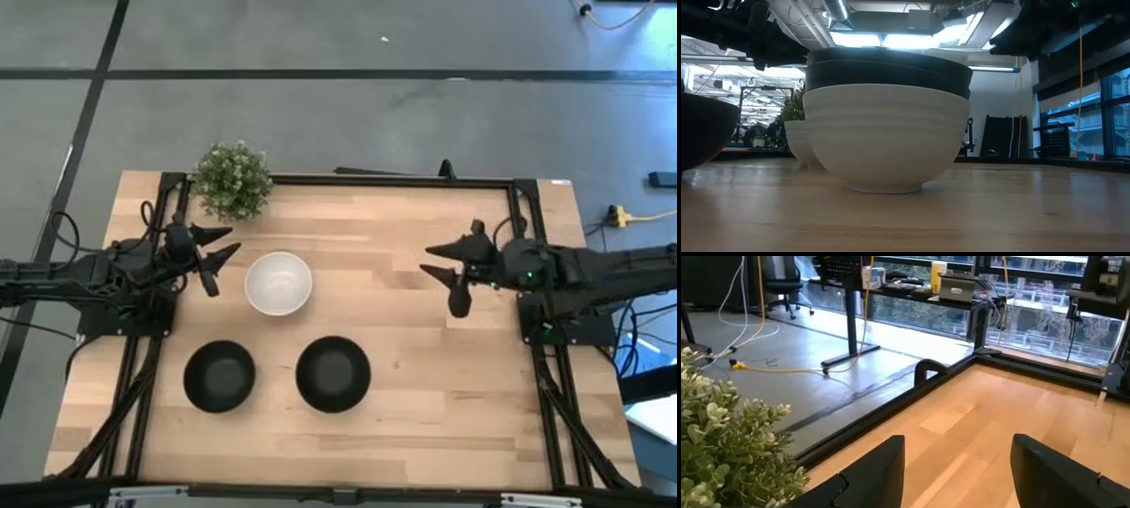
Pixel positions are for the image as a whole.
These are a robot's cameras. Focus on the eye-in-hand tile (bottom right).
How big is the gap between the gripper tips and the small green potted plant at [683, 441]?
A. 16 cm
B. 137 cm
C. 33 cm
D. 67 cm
A. 16 cm
